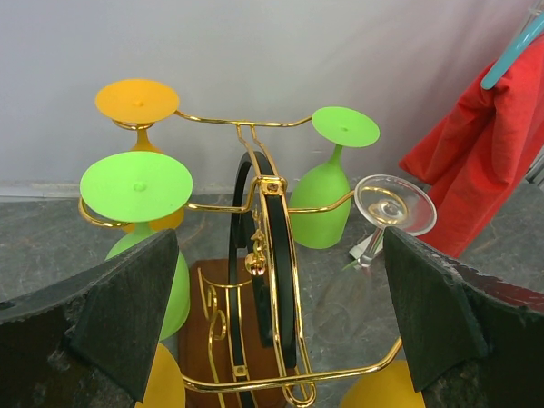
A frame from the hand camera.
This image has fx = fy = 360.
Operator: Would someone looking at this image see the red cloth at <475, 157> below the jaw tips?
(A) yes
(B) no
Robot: (B)
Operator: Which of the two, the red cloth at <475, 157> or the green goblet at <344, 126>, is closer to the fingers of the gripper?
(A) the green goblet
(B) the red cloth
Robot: (A)
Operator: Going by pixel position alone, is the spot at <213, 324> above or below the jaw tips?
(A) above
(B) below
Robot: (B)
